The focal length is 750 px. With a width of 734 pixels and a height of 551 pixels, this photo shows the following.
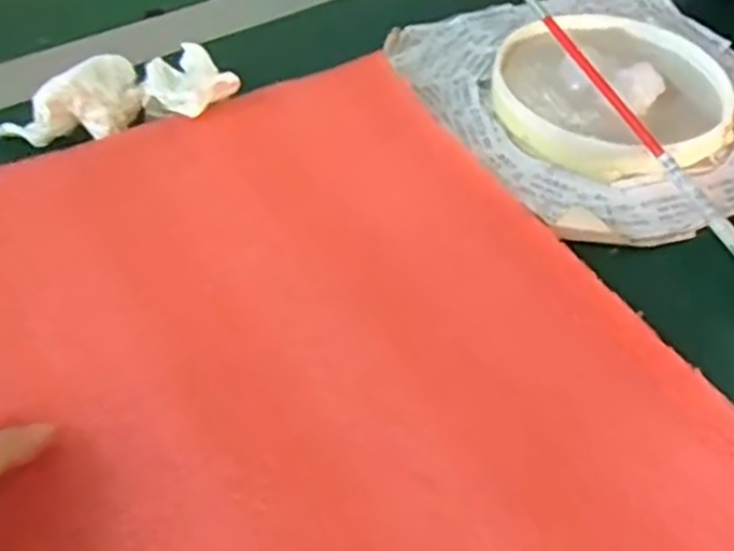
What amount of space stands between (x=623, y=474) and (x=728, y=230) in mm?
130

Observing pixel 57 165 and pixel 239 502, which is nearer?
pixel 239 502

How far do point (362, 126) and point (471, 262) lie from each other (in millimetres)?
94

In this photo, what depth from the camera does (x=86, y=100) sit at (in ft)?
1.158

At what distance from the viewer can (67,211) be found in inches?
12.70

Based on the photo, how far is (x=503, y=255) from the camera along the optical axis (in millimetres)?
315

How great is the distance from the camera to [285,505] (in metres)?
0.241

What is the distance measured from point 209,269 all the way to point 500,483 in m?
0.143

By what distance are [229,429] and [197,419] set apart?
1.2cm

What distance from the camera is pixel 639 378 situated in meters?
0.276

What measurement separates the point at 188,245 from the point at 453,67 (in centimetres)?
19.2

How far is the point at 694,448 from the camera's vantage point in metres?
0.259

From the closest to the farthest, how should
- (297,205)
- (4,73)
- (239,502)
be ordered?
1. (239,502)
2. (297,205)
3. (4,73)

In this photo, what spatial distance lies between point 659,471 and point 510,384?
57mm

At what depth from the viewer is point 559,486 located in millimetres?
248

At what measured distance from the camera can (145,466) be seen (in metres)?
0.249

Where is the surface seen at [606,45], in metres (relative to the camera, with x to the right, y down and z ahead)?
(0.130, -0.124, 0.407)

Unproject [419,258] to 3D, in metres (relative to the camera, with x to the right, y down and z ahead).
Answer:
(0.022, -0.007, 0.312)

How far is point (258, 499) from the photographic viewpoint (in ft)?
0.795

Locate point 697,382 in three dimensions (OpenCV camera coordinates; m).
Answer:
(0.121, 0.039, 0.275)

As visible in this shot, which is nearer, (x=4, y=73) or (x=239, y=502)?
(x=239, y=502)

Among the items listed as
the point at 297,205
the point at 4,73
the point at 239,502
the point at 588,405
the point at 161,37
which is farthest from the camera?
the point at 161,37

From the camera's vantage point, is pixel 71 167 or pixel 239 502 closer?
pixel 239 502
